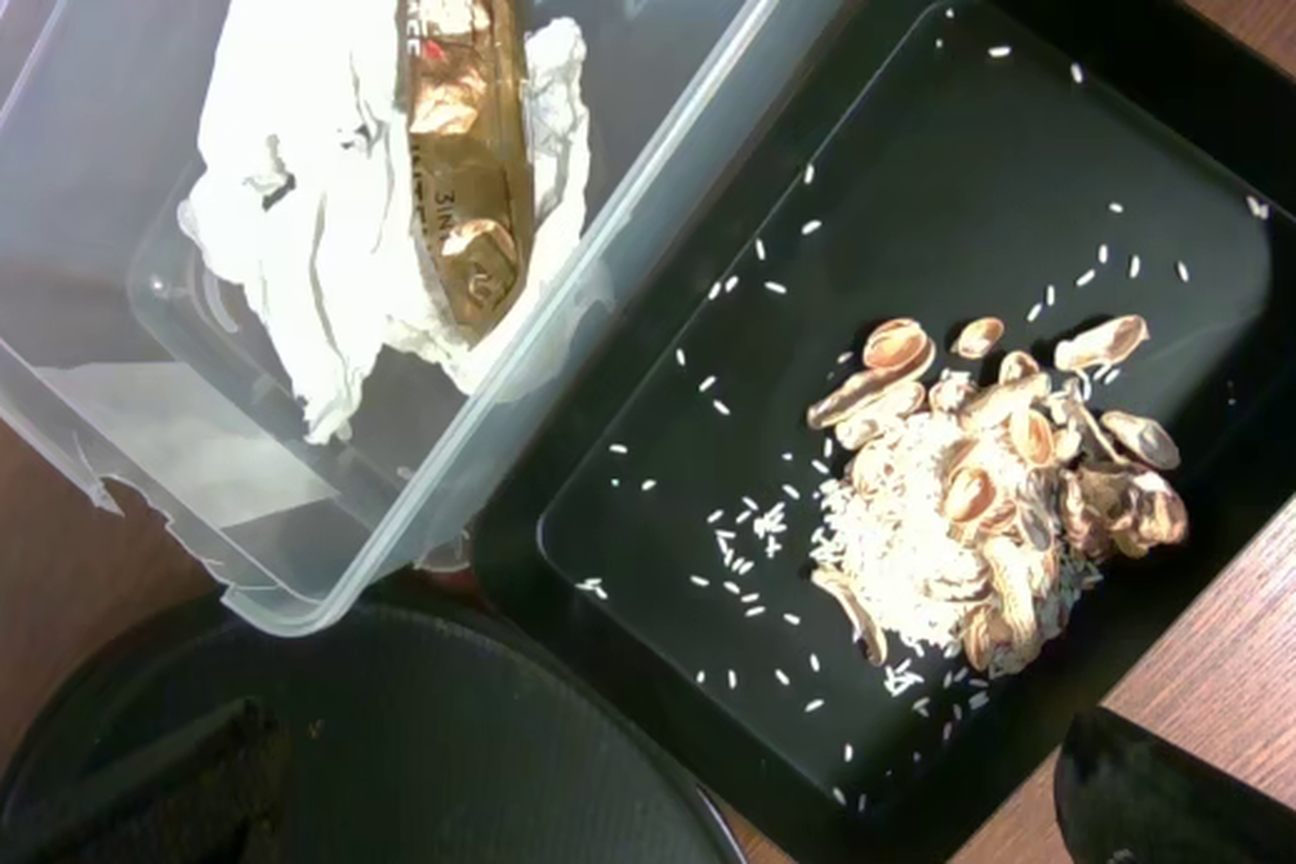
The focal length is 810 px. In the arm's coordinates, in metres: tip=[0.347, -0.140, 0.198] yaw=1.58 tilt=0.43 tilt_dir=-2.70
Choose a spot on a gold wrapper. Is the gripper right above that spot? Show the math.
Gold wrapper: pixel (465, 38)
Spot straight below the gripper: (774, 521)
Error right in the image ≈ -0.104 m
Error up in the image ≈ 0.164 m
Image right, in the arm's axes = (cos(yaw), sin(yaw)) = (cos(1.58), sin(1.58)) = (-0.009, 1.000)
Image up, in the arm's axes = (-sin(yaw), cos(yaw)) = (-1.000, -0.009)
Move = error right · image right + error up · image up = -0.104 · (-0.009, 1.000) + 0.164 · (-1.000, -0.009) = (-0.163, -0.105) m
New position = tip + move = (0.347, -0.140) + (-0.163, -0.105) = (0.184, -0.245) m
Length of the move = √((-0.163)² + (-0.105)²) = 0.194 m
Lined up (within 0.02 m)? 0.194 ≥ 0.02, so no
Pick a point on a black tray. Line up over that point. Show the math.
Black tray: pixel (977, 153)
Spot straight below the gripper: (774, 521)
Error right in the image ≈ 0.066 m
Error up in the image ≈ 0.126 m
Image right, in the arm's axes = (cos(yaw), sin(yaw)) = (cos(1.58), sin(1.58)) = (-0.009, 1.000)
Image up, in the arm's axes = (-sin(yaw), cos(yaw)) = (-1.000, -0.009)
Move = error right · image right + error up · image up = 0.066 · (-0.009, 1.000) + 0.126 · (-1.000, -0.009) = (-0.127, 0.065) m
New position = tip + move = (0.347, -0.140) + (-0.127, 0.065) = (0.220, -0.075) m
Length of the move = √((-0.127)² + 0.065²) = 0.143 m
Lined up before moving (within 0.02 m)? 0.143 ≥ 0.02, so no
